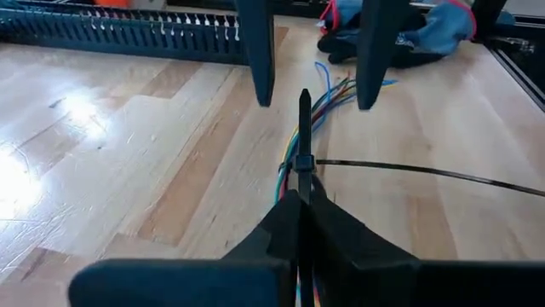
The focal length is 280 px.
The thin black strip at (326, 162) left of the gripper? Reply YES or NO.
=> NO
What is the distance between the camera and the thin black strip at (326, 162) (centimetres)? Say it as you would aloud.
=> twenty-four centimetres
